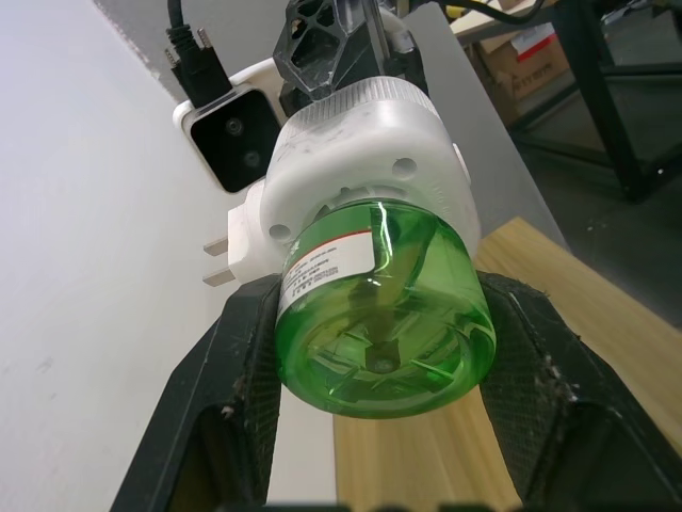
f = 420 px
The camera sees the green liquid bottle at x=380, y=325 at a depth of 7 cm.
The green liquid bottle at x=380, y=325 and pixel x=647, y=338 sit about 30 cm from each other.
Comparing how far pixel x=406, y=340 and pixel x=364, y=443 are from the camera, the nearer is pixel x=406, y=340.
